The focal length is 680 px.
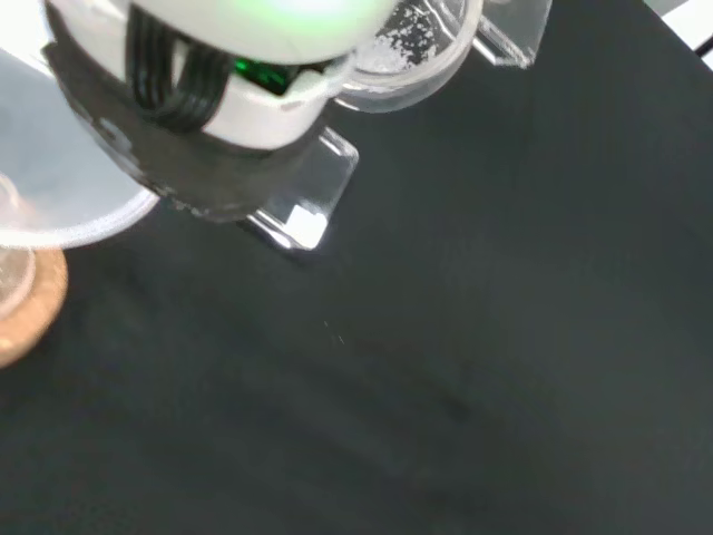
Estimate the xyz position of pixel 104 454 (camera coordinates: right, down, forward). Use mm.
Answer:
(-118, 86, 317)

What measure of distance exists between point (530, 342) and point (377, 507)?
0.626 ft

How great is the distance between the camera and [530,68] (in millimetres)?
662

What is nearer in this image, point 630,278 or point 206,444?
point 206,444

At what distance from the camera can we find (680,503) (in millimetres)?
540

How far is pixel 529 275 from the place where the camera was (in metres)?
0.54

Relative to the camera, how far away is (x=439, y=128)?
549mm

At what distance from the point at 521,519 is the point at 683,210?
0.43m

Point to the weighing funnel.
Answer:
(411, 50)

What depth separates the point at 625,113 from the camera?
0.73 metres

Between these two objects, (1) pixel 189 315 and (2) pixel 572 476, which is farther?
(2) pixel 572 476

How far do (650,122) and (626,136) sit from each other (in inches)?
2.52

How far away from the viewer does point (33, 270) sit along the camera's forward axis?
299 mm

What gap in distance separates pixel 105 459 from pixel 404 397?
0.601ft

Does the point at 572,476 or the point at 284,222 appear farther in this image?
the point at 572,476

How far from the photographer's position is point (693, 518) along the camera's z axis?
0.54 metres

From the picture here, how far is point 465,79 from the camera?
594 mm

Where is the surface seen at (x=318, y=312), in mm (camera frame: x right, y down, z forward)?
(-25, 27, 415)
